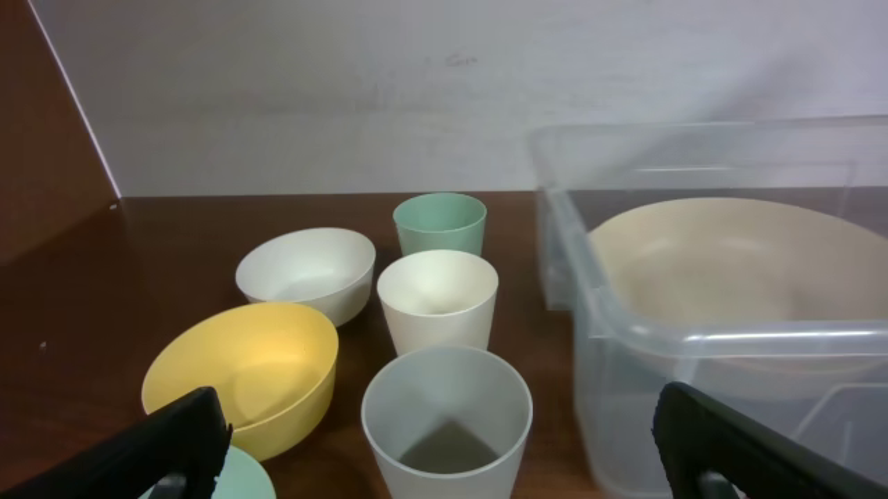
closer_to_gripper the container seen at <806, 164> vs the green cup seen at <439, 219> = The green cup.
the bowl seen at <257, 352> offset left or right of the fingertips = Left: 144 mm.
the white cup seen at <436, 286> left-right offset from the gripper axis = Left: 7 mm.
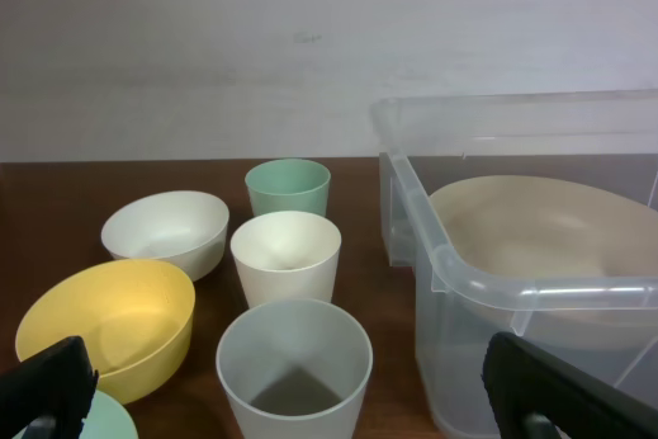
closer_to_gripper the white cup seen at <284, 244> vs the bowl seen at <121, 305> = The white cup.
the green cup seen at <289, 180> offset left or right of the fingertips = Left: 4 mm.
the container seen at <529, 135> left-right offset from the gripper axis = Right: 228 mm.
